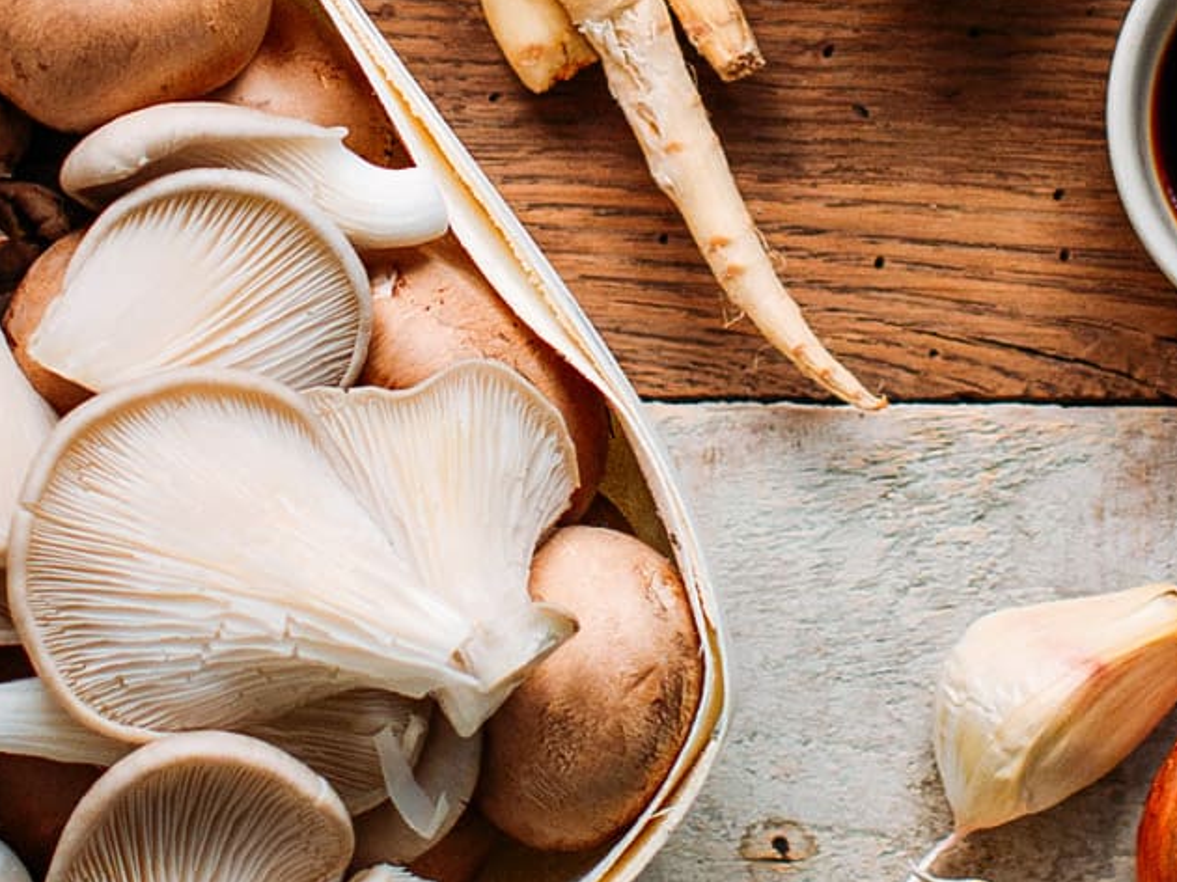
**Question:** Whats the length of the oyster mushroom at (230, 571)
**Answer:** Roughly 6.4cm.

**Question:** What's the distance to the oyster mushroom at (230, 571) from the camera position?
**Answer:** Roughly 44.3cm.

